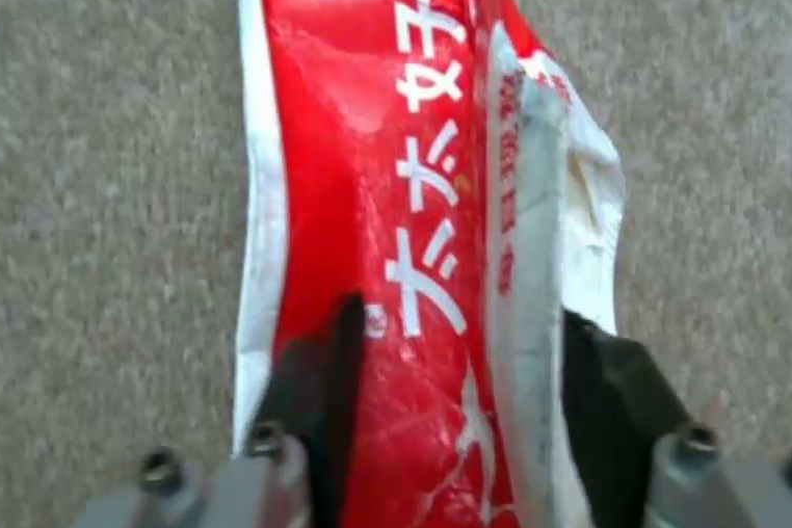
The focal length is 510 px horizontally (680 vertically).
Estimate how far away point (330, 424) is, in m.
0.09
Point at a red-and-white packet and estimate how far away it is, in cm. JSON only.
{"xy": [434, 173], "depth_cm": 13.7}
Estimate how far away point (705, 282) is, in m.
0.16
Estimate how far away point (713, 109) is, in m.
0.17
